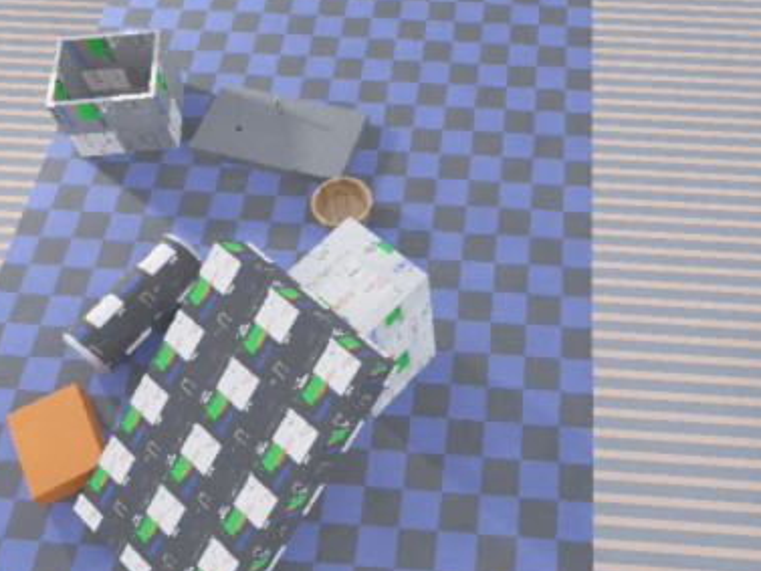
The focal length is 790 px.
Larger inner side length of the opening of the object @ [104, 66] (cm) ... 9.6
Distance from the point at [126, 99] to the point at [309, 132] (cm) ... 18.1
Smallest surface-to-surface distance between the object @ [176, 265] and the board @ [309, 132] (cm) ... 11.9
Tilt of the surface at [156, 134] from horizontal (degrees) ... 90
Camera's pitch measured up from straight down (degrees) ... 30
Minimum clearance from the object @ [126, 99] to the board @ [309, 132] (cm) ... 1.8
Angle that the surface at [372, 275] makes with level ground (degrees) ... 0
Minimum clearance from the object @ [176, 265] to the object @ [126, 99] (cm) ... 13.8
